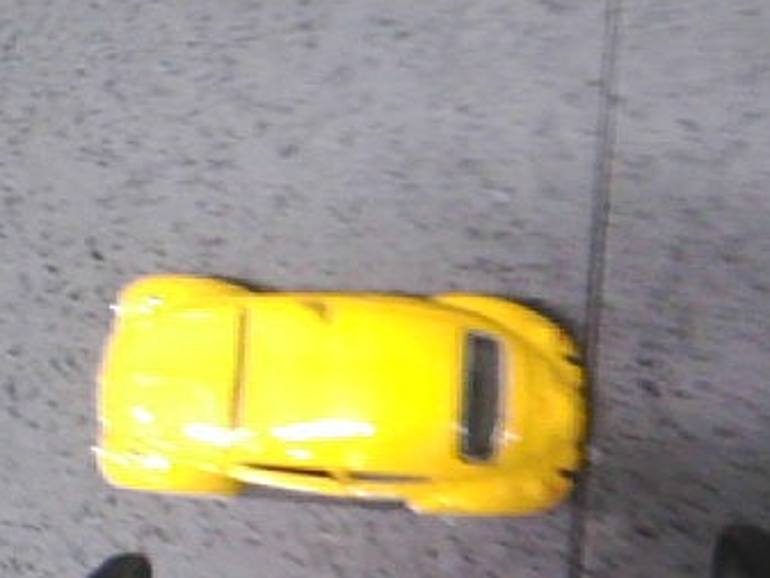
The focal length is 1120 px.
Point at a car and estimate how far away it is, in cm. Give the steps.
Pixel: (439, 403)
Edges: (98, 380), (584, 412)
Size in the image = sqrt((584 - 98)**2 + (412 - 380)**2) = 487 px
Real size ~ 10.5 cm
Distance from the camera = focal length * real size / size in the image = 1120 * 10.5 / 487 = 24.1 cm
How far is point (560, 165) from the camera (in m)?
0.266
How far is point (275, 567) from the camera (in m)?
0.253
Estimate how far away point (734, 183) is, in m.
0.261
